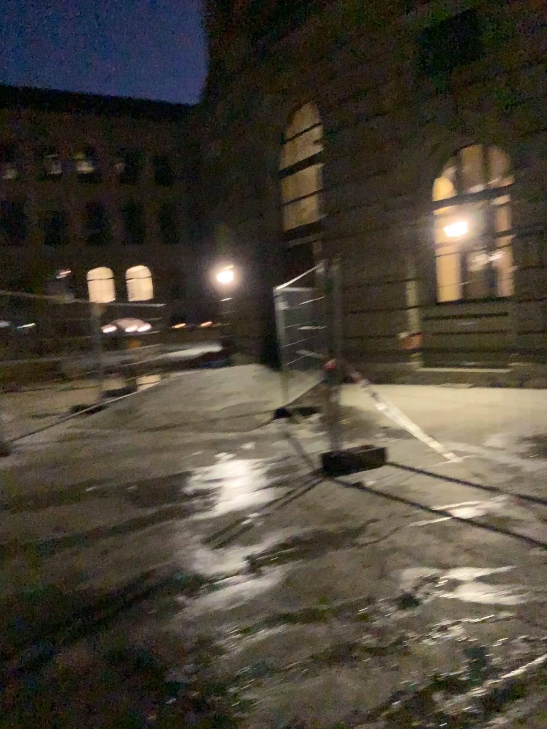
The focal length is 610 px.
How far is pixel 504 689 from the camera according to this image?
2.32 meters

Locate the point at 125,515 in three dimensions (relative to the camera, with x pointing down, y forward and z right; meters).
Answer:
(1.23, 4.71, -1.14)

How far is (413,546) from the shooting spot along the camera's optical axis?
3.77 meters

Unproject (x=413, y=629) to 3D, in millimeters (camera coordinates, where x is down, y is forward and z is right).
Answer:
(1259, 2799, 649)

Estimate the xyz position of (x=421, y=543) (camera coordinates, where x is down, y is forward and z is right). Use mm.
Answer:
(1176, 3807, 937)

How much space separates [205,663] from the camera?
2611mm

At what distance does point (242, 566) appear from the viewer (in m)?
3.63

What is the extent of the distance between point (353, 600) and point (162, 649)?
989mm

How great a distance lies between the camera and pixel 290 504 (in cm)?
475

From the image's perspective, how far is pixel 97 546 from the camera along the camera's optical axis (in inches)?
161

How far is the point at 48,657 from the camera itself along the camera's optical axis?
107 inches

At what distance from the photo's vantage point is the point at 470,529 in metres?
3.98

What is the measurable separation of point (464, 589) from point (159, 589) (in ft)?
5.39

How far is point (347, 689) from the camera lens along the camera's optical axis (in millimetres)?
2389
